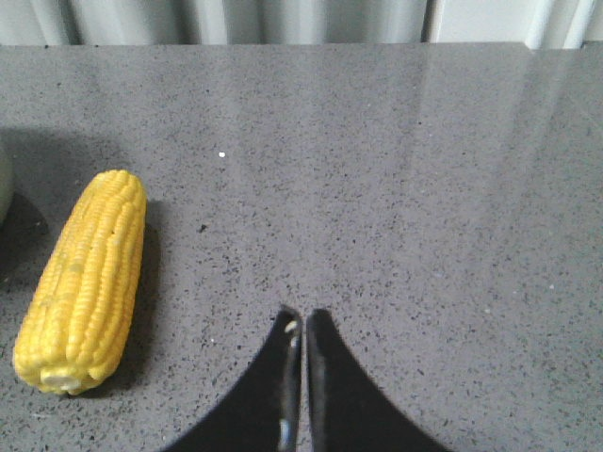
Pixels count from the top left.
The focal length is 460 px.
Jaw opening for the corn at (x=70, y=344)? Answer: 50 mm.
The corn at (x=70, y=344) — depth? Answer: 221 mm.
